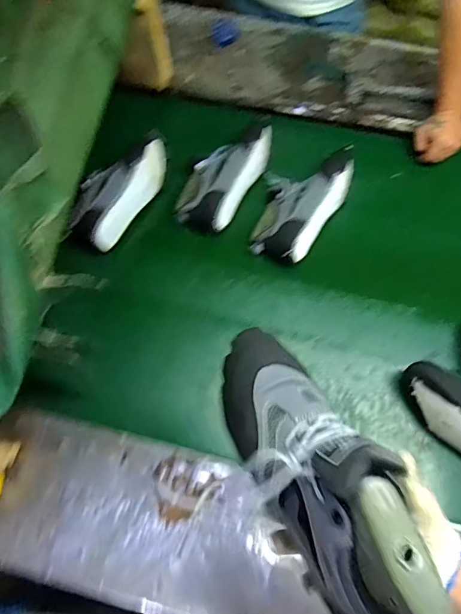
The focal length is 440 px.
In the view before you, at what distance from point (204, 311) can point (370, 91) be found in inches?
23.89

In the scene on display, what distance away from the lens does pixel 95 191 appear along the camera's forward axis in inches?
33.94

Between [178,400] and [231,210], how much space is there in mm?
395

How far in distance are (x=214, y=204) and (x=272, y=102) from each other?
0.328m

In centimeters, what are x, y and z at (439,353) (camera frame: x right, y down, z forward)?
(39.7, 8.9, 84.2)

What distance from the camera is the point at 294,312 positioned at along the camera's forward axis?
85.4 cm

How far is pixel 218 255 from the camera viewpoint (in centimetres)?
91.2

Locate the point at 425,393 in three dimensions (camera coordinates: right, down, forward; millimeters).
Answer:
(331, 147, 751)

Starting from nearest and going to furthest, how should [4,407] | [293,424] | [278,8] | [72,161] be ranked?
[293,424] → [4,407] → [72,161] → [278,8]

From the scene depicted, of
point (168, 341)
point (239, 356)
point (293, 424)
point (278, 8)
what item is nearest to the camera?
point (293, 424)

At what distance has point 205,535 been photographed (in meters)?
0.698

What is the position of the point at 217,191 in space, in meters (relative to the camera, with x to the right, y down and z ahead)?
(-0.025, -0.227, 0.874)

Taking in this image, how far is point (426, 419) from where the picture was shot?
769mm

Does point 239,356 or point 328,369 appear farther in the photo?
point 328,369

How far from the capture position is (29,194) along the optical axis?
0.528m

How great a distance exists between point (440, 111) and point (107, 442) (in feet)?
3.020

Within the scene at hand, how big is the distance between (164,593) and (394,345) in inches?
22.84

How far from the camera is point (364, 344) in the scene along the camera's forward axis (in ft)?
2.807

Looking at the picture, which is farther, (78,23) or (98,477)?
(98,477)

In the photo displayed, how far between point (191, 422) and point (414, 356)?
17.23 inches

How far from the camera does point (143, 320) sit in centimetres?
83.4

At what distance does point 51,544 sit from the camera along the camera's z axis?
692mm

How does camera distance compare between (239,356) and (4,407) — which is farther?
(4,407)
